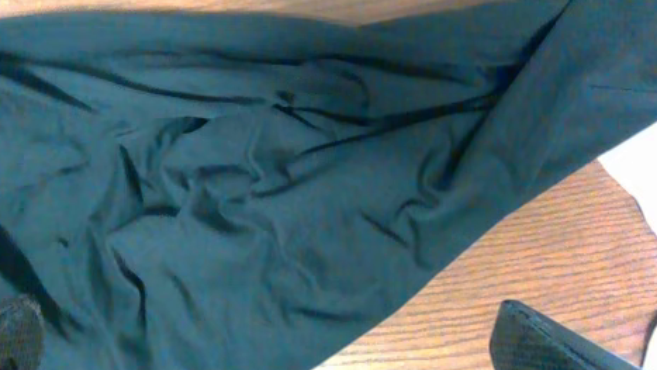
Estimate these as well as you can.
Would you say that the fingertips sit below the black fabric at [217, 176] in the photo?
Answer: Yes.
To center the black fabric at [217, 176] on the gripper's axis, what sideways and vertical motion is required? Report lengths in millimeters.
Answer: 37 millimeters left and 69 millimeters down.
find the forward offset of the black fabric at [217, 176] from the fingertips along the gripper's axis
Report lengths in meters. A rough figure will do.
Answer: About 0.22 meters.
